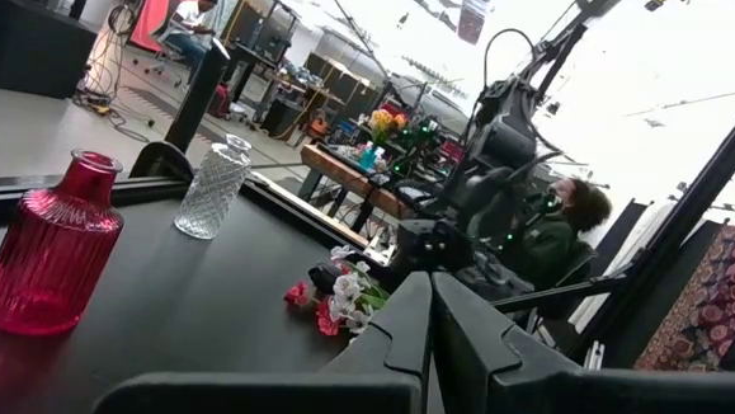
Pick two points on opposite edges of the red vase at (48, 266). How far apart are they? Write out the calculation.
Physical size ≈ 13.4 cm
Opposite edges: (20, 333), (96, 154)
Apparent size = √((96 - 20)² + (333 - 154)²) = 194 px
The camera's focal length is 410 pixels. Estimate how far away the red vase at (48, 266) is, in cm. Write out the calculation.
Depth = focal length · physical size / apparent size = 410 · 13.4 / 194 = 28.3 cm
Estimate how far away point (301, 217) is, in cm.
80.4
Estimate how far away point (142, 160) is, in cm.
62.8
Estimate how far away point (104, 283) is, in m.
0.367
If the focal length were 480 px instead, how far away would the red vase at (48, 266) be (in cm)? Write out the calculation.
Depth = focal length · physical size / apparent size = 480 · 13.4 / 194 = 33.2 cm
